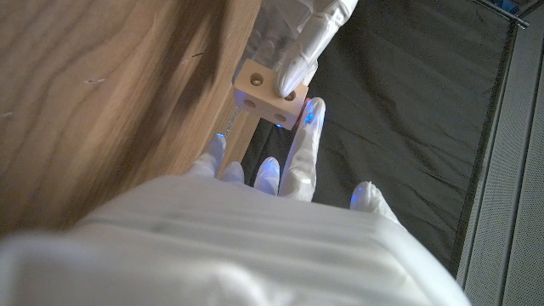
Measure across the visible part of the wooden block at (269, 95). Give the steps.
Actual size ≈ 5.0 cm
Edge pixels: (236, 79), (300, 110)
Size in the image = √((300 − 236)² + (110 − 79)²) = 71 px
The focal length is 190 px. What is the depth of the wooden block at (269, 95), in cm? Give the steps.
Distance = focal length × actual size ÷ size in the image = 190 × 5.0 ÷ 71 = 13.4 cm
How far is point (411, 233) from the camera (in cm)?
65.2
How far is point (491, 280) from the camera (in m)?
1.016
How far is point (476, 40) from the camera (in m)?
0.790
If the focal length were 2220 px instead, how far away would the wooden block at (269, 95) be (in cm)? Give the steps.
Distance = focal length × actual size ÷ size in the image = 2220 × 5.0 ÷ 71 = 156.3 cm
